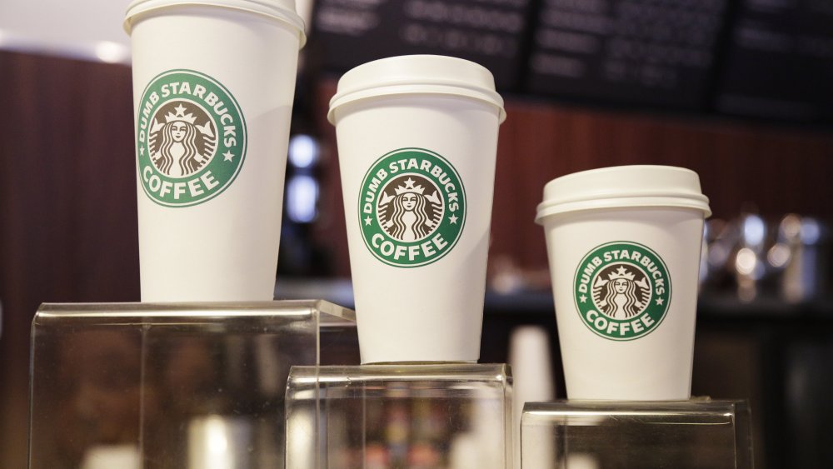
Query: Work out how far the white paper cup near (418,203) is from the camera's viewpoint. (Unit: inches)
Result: 24.9 inches.
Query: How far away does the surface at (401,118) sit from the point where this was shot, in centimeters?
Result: 64.6 centimeters.
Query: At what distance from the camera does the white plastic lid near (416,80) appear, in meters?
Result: 0.645 meters.
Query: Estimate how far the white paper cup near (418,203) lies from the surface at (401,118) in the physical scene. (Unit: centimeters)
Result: 4.7 centimeters.
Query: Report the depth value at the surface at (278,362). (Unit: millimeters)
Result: 595 millimeters.
